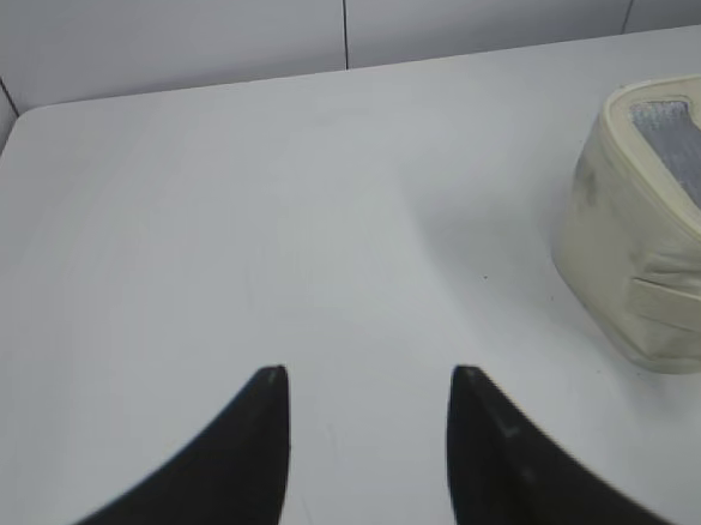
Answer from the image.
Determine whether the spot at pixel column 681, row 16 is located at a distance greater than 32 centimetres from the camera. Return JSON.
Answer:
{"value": true}
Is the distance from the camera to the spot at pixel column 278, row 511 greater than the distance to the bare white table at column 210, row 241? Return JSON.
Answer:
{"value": false}
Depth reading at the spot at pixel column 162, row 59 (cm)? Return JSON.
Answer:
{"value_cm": 69.2}
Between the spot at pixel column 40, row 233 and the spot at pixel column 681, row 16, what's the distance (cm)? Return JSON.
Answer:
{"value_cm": 83.0}
